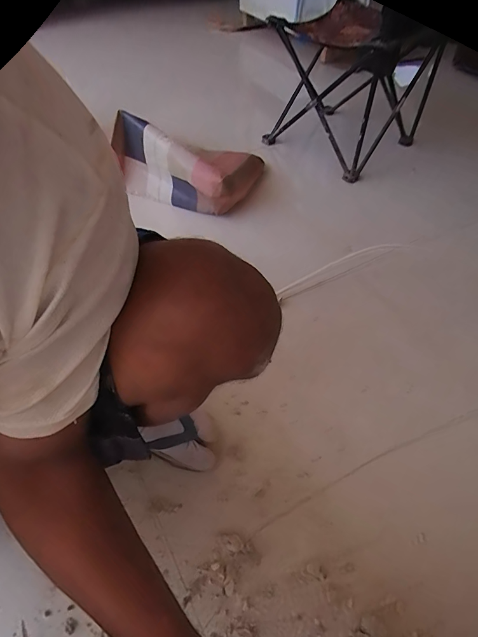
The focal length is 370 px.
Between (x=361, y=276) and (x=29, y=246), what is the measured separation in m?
0.787

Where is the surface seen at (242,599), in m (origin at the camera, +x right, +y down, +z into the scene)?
(0.005, 0.370, 0.491)

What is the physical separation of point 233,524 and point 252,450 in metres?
0.115

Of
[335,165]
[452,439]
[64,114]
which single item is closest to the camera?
[64,114]

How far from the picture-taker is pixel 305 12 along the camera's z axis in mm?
1460

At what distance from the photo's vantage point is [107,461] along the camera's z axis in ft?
1.190

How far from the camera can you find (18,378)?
0.231 m

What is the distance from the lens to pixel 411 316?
0.866 metres

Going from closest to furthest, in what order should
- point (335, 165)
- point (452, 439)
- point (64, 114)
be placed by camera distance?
point (64, 114)
point (452, 439)
point (335, 165)

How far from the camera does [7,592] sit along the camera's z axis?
1.635 feet

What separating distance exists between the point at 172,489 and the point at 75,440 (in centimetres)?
28.6

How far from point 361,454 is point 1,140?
0.635 metres

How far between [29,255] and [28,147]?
0.049 m

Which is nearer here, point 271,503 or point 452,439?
point 271,503

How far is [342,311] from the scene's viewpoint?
2.698 ft

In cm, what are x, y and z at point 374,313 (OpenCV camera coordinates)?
(30.1, -1.1, 82.5)

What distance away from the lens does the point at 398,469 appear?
613 mm

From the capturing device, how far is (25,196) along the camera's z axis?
169 mm

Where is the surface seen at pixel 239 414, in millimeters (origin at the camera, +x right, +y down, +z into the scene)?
(1, 170, 657)

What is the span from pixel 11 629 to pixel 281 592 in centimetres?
34.6

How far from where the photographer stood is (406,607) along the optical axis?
1.590 ft

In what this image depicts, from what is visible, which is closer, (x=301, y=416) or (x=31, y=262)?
(x=31, y=262)

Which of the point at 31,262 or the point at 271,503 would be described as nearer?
the point at 31,262
